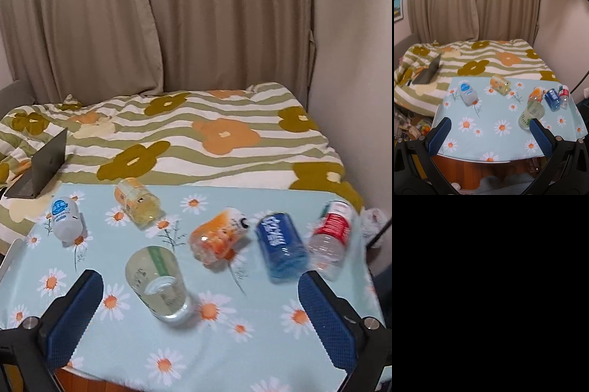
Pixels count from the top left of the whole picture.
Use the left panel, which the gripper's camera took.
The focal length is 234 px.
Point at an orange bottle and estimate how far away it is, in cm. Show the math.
Pixel: (219, 239)
Edge pixels: (194, 253), (246, 220)
Apparent size = sqrt((246 - 194)^2 + (253 - 220)^2) = 62 px
True size ≈ 9.8 cm
Distance = focal length * true size / apparent size = 234 * 9.8 / 62 = 37.0 cm
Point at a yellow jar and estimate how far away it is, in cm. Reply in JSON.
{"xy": [137, 201], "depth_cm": 39.6}
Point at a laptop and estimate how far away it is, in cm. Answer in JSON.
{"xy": [41, 168], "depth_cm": 79.1}
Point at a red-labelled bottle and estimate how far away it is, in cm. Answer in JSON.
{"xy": [331, 239], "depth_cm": 31.1}
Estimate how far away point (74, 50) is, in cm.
121.8
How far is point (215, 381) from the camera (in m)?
0.24
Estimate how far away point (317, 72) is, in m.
1.11
